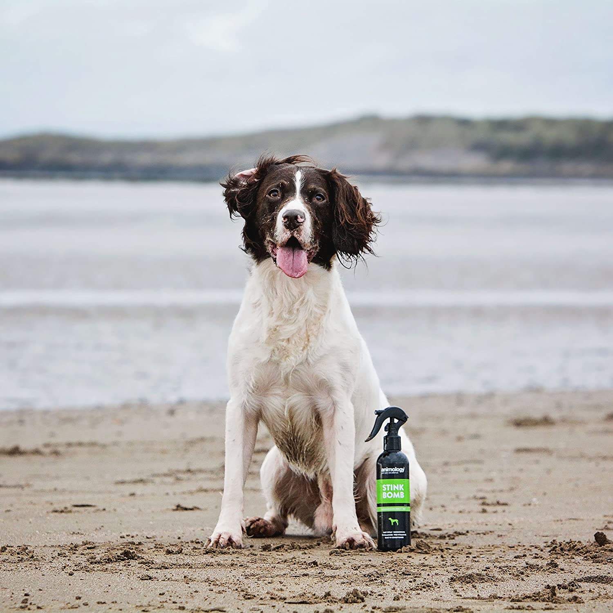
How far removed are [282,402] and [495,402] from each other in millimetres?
6030

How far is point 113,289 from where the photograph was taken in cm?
2025

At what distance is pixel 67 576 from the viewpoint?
14.4 ft

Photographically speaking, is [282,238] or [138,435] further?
[138,435]

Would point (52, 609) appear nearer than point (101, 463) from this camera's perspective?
Yes

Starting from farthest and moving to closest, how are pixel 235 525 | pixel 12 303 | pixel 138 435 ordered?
1. pixel 12 303
2. pixel 138 435
3. pixel 235 525

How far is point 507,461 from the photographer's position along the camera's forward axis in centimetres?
824

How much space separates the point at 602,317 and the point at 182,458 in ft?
36.9

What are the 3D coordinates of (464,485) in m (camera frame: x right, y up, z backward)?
(1.10, -1.24, -7.38)

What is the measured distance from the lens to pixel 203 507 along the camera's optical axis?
6.53 metres

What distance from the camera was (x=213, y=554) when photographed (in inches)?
195

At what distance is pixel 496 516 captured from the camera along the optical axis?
6.24 metres

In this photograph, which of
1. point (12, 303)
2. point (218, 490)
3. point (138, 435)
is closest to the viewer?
point (218, 490)

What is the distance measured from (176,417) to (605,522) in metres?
5.17

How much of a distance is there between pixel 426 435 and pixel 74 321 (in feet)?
26.7

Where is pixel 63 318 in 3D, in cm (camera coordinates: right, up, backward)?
(-371, -18, -1628)

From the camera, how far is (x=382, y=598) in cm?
405

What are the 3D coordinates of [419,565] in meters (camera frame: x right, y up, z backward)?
(0.49, -1.14, -4.68)

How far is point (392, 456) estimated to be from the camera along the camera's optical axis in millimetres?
5223

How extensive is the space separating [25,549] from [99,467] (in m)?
2.95

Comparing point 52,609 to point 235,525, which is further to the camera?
point 235,525

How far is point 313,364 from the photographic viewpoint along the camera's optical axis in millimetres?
5391

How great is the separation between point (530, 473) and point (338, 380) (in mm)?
2843
